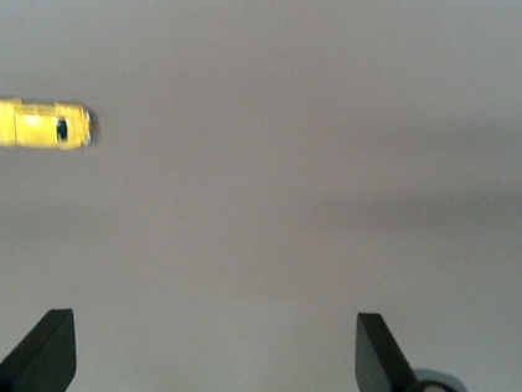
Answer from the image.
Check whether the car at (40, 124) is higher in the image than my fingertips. yes
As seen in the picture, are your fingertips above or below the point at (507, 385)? above
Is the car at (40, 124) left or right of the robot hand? left
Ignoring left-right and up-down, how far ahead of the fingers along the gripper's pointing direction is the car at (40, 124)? 13.5 inches
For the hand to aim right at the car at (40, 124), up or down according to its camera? up
